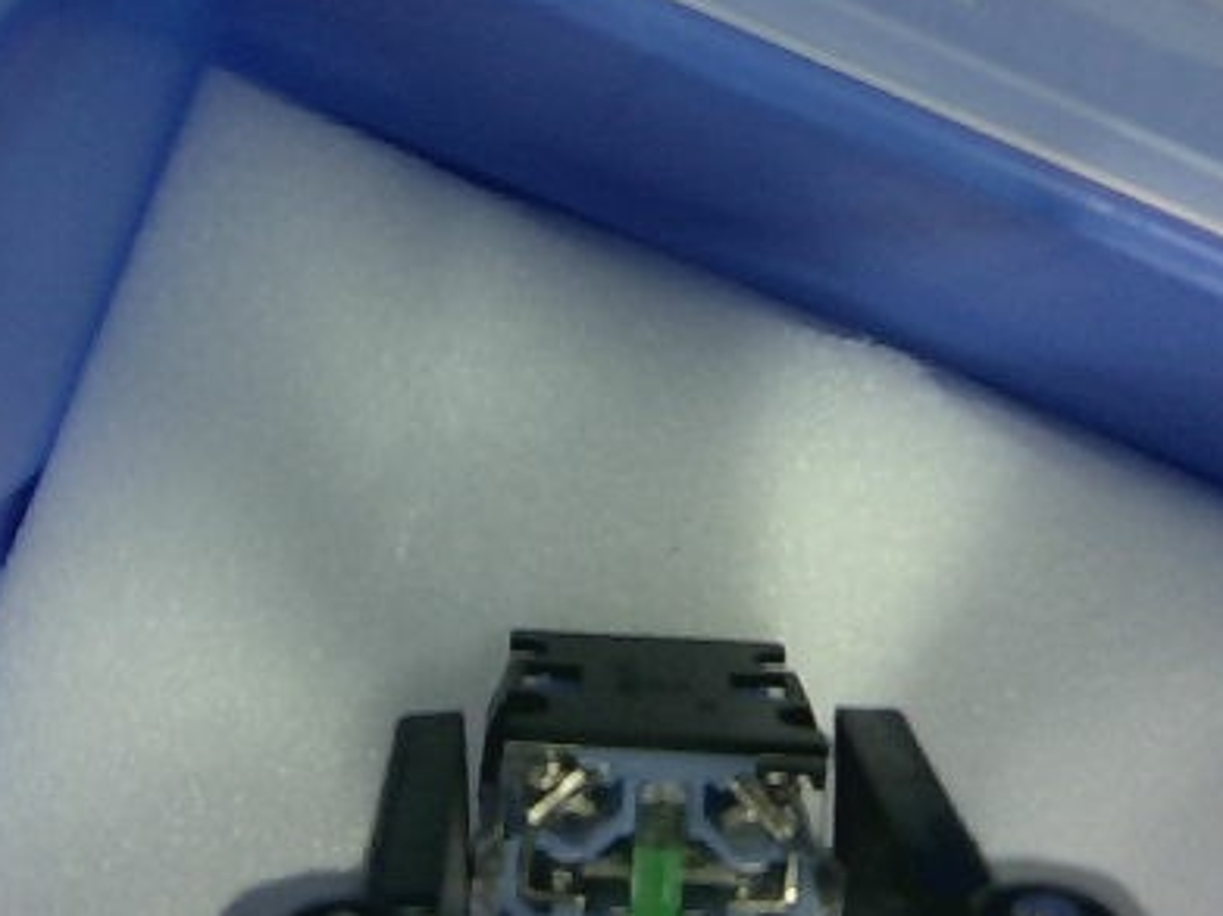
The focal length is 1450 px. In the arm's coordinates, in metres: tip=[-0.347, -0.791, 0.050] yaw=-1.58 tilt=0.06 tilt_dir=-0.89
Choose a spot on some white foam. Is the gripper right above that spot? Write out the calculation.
White foam: pixel (398, 420)
Where the gripper would land: (648, 795)
Error right in the picture: about -0.027 m
Error up in the picture: about 0.040 m
Picture right, in the arm's axes = (cos(yaw), sin(yaw)) = (cos(-1.58), sin(-1.58)) = (-0.009, -1.000)
Picture up, in the arm's axes = (-sin(yaw), cos(yaw)) = (1.000, -0.009)
Move = error right * picture right + error up * picture up = -0.027 * (-0.009, -1.000) + 0.040 * (1.000, -0.009) = (0.040, 0.027) m
Target = tip + move = (-0.347, -0.791) + (0.040, 0.027) = (-0.307, -0.764) m
Distance to move = sqrt(0.040^2 + 0.027^2) = 0.048 m
Lined up (within 0.02 m)? 0.048 >= 0.02, so no
